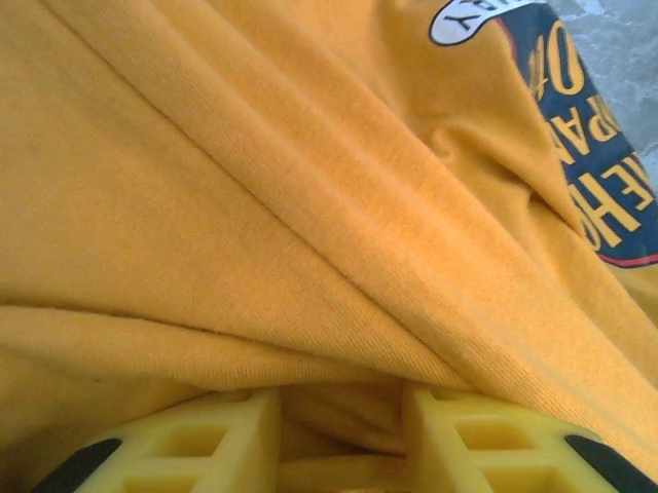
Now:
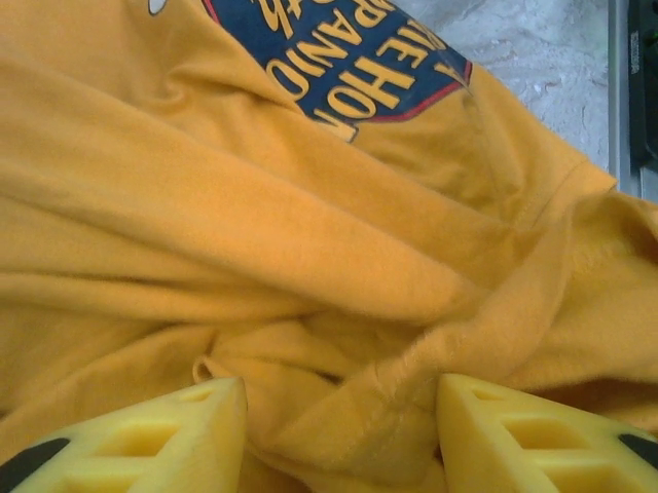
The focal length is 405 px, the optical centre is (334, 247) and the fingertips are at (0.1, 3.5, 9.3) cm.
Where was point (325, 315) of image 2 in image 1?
out of view
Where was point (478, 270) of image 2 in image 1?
out of view
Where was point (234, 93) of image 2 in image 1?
[517, 187]
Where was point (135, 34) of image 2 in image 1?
[383, 44]
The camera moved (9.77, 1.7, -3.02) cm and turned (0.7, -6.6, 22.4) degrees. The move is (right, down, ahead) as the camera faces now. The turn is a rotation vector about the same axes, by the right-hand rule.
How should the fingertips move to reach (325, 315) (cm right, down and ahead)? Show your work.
Same point in image 1: out of view, so can't triangulate
Depth by eye ≈ 11.8 cm
Right of the camera = (x - centre x) · depth / focal length = (325 - 334) · 11.8 / 405 = -0.3 cm
Down from the camera = (y - centre y) · depth / focal length = (315 - 247) · 11.8 / 405 = 2.0 cm
Offset = (right, down, depth) - fingertips = (-0.3, 2.0, 11.8) - (0.1, 3.5, 9.3) = (-0.4, -1.5, 2.5) cm
Between the fingers? no
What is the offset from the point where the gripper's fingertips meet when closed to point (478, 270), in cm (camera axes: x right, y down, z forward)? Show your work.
Same point in image 1: out of view, so can't triangulate
Depth by eye ≈ 12.5 cm
Right of the camera = (x - centre x) · depth / focal length = (478 - 334) · 12.5 / 405 = 4.4 cm
Down from the camera = (y - centre y) · depth / focal length = (270 - 247) · 12.5 / 405 = 0.7 cm
Offset = (right, down, depth) - fingertips = (4.4, 0.7, 12.5) - (0.1, 3.5, 9.3) = (4.3, -2.8, 3.2) cm
Between the fingers? no
